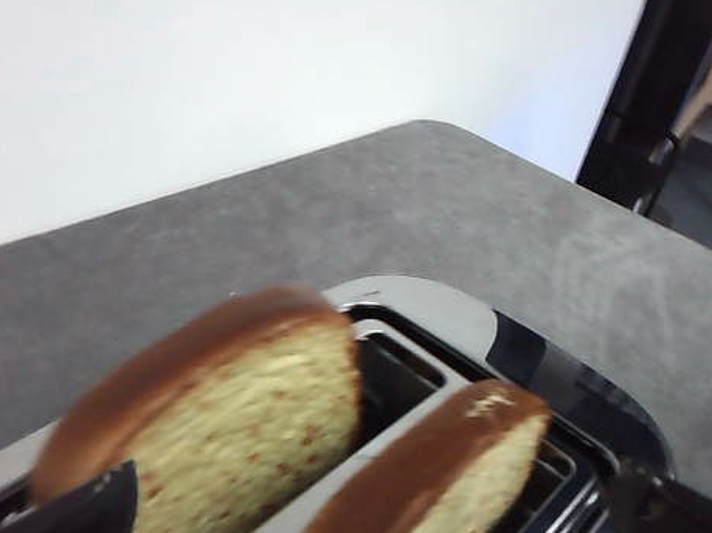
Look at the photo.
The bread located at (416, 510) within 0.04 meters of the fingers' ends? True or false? True
